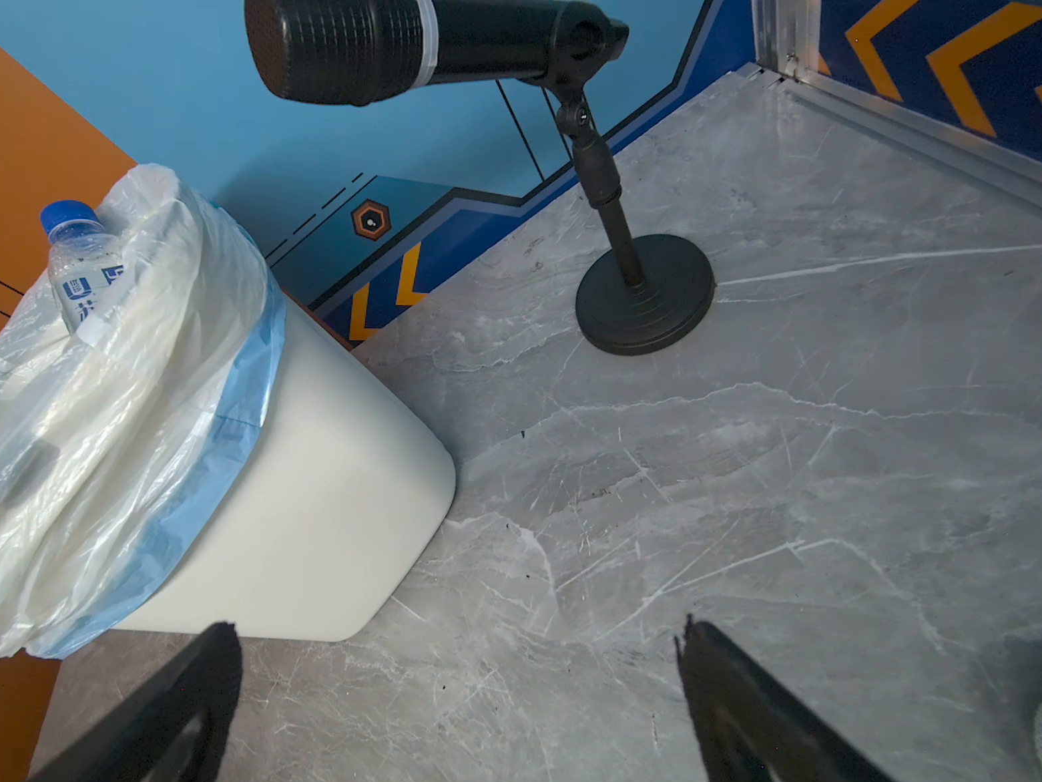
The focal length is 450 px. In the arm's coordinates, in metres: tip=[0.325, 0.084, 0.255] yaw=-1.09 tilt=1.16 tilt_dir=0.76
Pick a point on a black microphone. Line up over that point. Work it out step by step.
Black microphone: at (334, 51)
Spot straight below the gripper: (679, 693)
Gap right in the image: about -0.016 m
Gap up in the image: about 0.179 m
Image right, in the arm's axes = (cos(yaw), sin(yaw)) = (cos(-1.09), sin(-1.09)) = (0.462, -0.887)
Image up, in the arm's axes = (-sin(yaw), cos(yaw)) = (0.887, 0.462)
Move = gap right * image right + gap up * image up = -0.016 * (0.462, -0.887) + 0.179 * (0.887, 0.462) = (0.151, 0.097) m
Target = tip + move = (0.325, 0.084) + (0.151, 0.097) = (0.476, 0.181) m
Distance to move = sqrt(0.151^2 + 0.097^2) = 0.179 m
Lined up before moving (within 0.02 m)? 0.179 >= 0.02, so no
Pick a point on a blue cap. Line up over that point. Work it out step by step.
Blue cap: at (62, 212)
Spot straight below the gripper: (679, 693)
Gap right in the image: about -0.271 m
Gap up in the image: about 0.261 m
Image right, in the arm's axes = (cos(yaw), sin(yaw)) = (cos(-1.09), sin(-1.09)) = (0.462, -0.887)
Image up, in the arm's axes = (-sin(yaw), cos(yaw)) = (0.887, 0.462)
Move = gap right * image right + gap up * image up = -0.271 * (0.462, -0.887) + 0.261 * (0.887, 0.462) = (0.106, 0.361) m
Target = tip + move = (0.325, 0.084) + (0.106, 0.361) = (0.431, 0.445) m
Distance to move = sqrt(0.106^2 + 0.361^2) = 0.376 m
Lined up before moving (within 0.02 m)? 0.376 >= 0.02, so no
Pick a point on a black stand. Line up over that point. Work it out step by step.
Black stand: at (645, 293)
Spot straight below the gripper: (679, 693)
Gap right in the image: about 0.050 m, after correcting for the viewing angle (in raw pixels, the point is left of the landing spot)
Gap up in the image: about 0.265 m
Image right, in the arm's axes = (cos(yaw), sin(yaw)) = (cos(-1.09), sin(-1.09)) = (0.462, -0.887)
Image up, in the arm's axes = (-sin(yaw), cos(yaw)) = (0.887, 0.462)
Move = gap right * image right + gap up * image up = 0.050 * (0.462, -0.887) + 0.265 * (0.887, 0.462) = (0.258, 0.078) m
Target = tip + move = (0.325, 0.084) + (0.258, 0.078) = (0.583, 0.162) m
Distance to move = sqrt(0.258^2 + 0.078^2) = 0.270 m
Lined up before moving (within 0.02 m)? 0.270 >= 0.02, so no
